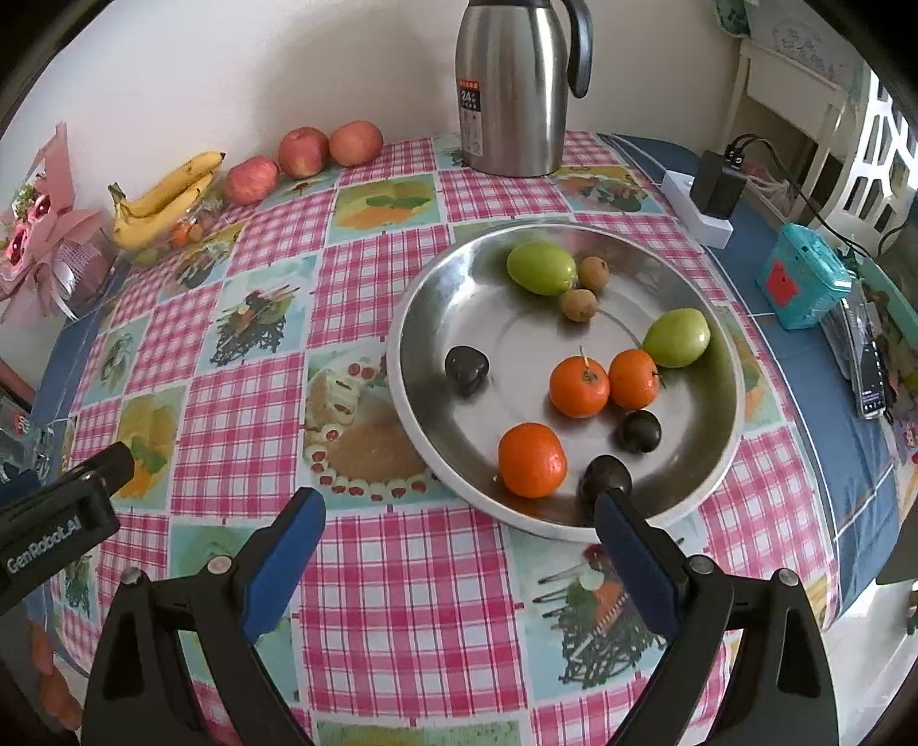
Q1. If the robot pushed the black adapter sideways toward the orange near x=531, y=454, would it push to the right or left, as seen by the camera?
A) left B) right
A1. A

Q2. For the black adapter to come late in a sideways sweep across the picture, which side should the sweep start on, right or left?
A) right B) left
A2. B

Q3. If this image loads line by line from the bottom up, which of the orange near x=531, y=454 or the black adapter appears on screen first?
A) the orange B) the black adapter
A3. A

